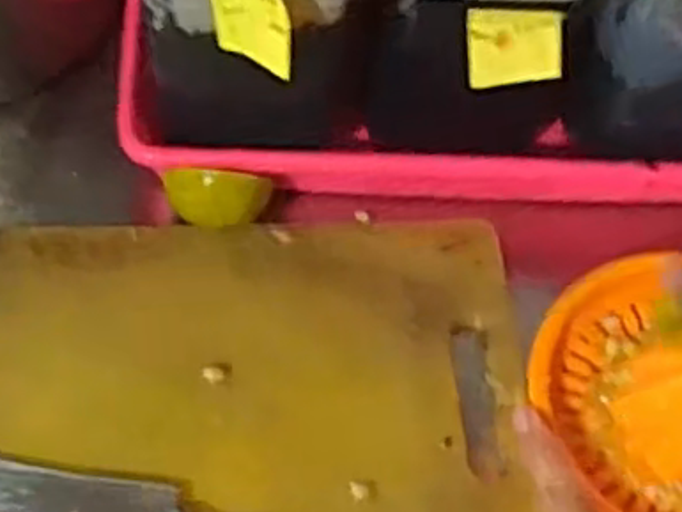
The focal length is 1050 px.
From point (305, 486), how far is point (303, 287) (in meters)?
0.096

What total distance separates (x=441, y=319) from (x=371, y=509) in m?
0.099

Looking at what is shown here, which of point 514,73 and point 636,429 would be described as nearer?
point 636,429

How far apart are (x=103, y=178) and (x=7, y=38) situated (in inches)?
3.38

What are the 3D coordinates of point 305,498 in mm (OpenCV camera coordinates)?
(-15, 103, 440)

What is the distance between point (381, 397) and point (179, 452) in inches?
3.67

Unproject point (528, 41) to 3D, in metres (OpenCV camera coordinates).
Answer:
(0.079, -0.092, 0.471)

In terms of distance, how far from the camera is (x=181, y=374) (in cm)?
46.5

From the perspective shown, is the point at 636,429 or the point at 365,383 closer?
the point at 636,429

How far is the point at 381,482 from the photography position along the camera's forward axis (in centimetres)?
44.9

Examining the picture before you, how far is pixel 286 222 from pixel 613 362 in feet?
0.545

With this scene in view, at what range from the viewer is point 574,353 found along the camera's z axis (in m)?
0.457

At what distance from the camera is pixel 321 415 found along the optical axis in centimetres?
46.0

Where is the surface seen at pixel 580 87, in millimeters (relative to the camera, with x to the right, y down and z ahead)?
(118, -84, 552)

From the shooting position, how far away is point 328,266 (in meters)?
0.498

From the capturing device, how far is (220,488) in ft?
1.438

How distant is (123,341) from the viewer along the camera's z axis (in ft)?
1.547

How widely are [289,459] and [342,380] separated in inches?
1.79

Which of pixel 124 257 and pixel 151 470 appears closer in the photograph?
pixel 151 470

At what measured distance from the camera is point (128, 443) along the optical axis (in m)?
0.446

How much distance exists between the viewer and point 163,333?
475mm
